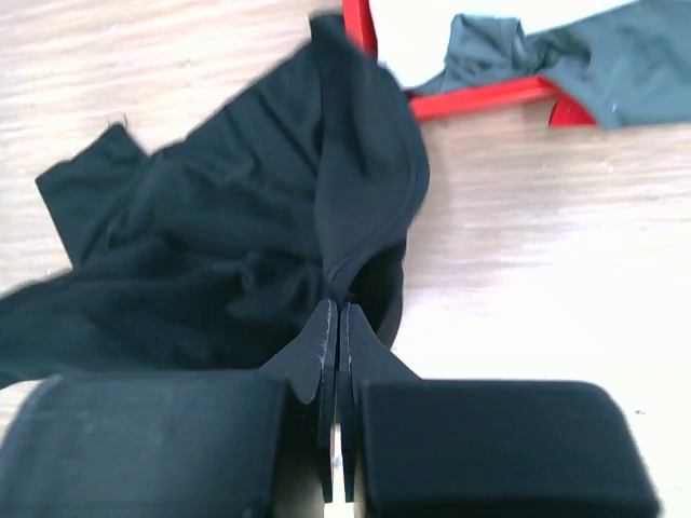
Along the camera's viewing axis, the spot at pixel 593,65 is 0.290 m out.
Of the spot at pixel 459,385 and the spot at pixel 591,209, the more distant from the viewpoint is the spot at pixel 591,209.
Of the spot at pixel 538,193 and the spot at pixel 600,433, the one sitting further away is the spot at pixel 538,193.
